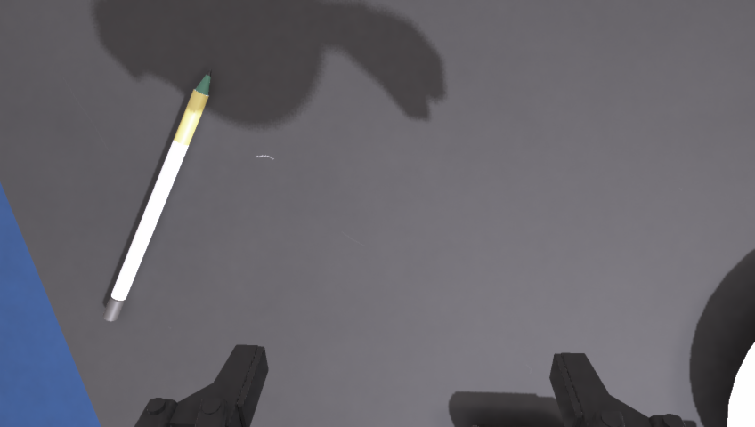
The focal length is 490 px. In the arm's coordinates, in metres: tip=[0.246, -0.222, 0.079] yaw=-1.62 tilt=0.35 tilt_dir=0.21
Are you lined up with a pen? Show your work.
Pen: at (158, 197)
Going straight down, the gripper lands at: (424, 275)
Gap right in the image ≈ -0.135 m
Gap up in the image ≈ 0.036 m
Image right, in the arm's axes = (cos(yaw), sin(yaw)) = (cos(-1.62), sin(-1.62)) = (-0.049, -0.999)
Image up, in the arm's axes = (-sin(yaw), cos(yaw)) = (0.999, -0.049)
Move = gap right · image right + gap up · image up = -0.135 · (-0.049, -0.999) + 0.036 · (0.999, -0.049) = (0.043, 0.133) m
Goal = tip + move = (0.246, -0.222) + (0.043, 0.133) = (0.289, -0.089) m
Distance to move = √(0.043² + 0.133²) = 0.140 m
Lined up (within 0.02 m)? 0.140 ≥ 0.02, so no
